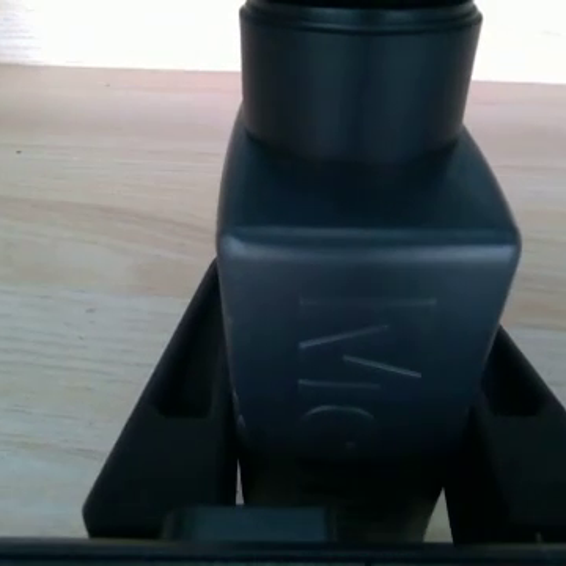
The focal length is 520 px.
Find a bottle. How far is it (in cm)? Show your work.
Position in the image: (367, 238)
Endpoints: (217, 231), (518, 231)
Span in pixels = 518 - 217 = 301 px
Real span ≈ 3.6 cm
Depth = focal length · real span / span in pixels = 520 · 3.6 / 301 = 6.2 cm
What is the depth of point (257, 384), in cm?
7.3
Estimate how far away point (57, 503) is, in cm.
14.4
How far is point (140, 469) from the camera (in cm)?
7.0
